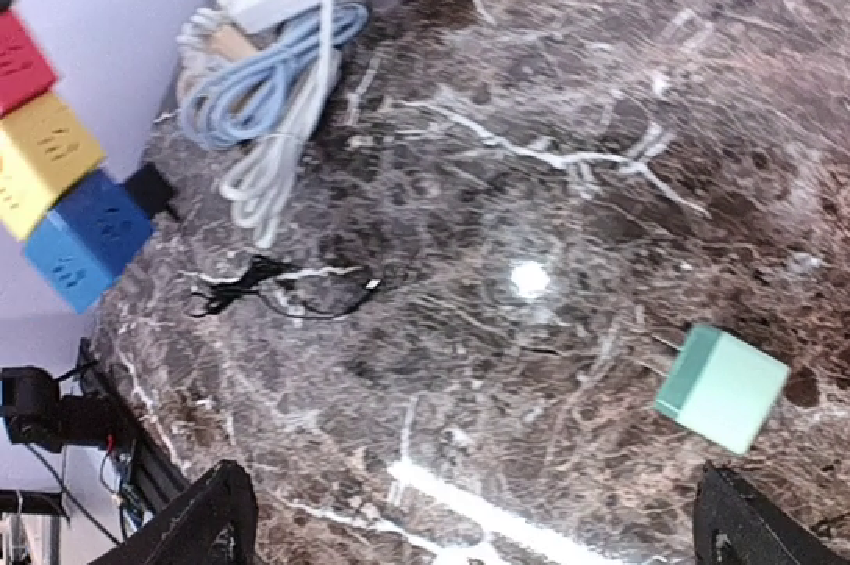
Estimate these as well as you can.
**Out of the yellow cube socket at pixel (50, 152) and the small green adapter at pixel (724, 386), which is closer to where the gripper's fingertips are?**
The small green adapter

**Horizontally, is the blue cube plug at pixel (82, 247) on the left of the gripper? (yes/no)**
Yes

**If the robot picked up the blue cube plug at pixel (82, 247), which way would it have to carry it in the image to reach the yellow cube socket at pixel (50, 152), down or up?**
Up

